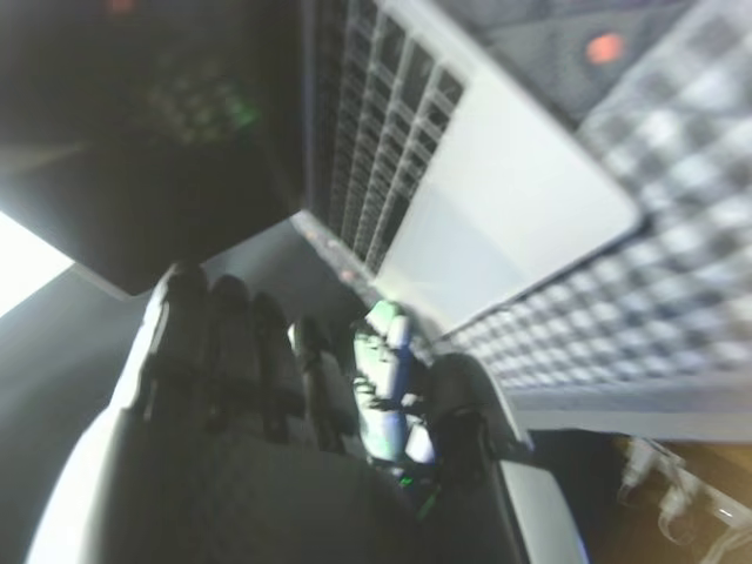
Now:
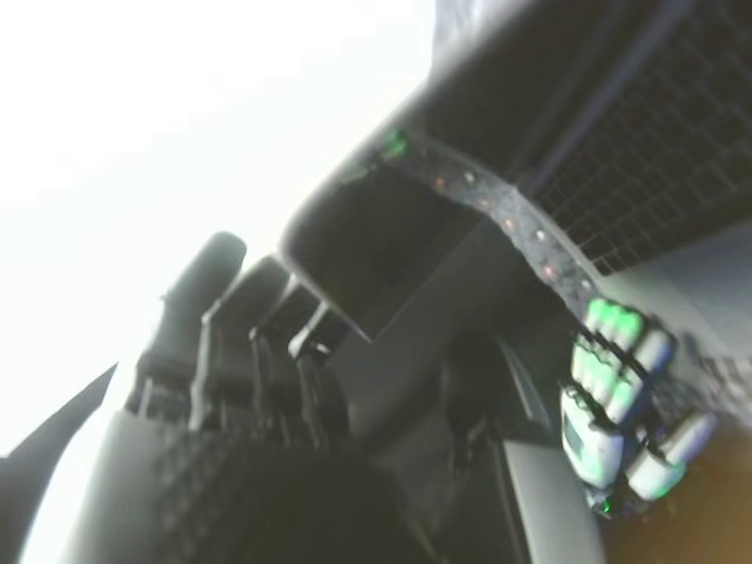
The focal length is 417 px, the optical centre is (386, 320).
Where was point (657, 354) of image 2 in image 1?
[403, 332]
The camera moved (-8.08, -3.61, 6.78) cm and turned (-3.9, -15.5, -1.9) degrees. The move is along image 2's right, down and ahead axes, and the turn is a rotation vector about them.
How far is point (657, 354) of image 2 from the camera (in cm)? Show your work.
Same point in image 1: (403, 332)
Lens distortion: too large to triangulate
Depth by eye ≈ 28.3 cm
